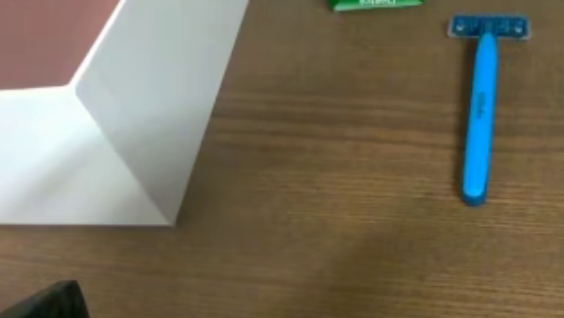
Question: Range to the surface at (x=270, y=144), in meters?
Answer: 0.292

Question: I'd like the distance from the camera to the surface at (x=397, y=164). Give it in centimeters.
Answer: 26.7

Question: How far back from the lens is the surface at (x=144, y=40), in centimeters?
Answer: 25.1

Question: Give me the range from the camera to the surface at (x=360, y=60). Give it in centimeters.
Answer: 31.3

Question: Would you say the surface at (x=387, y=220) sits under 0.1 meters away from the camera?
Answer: No

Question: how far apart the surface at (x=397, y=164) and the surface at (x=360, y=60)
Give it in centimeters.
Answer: 7.4

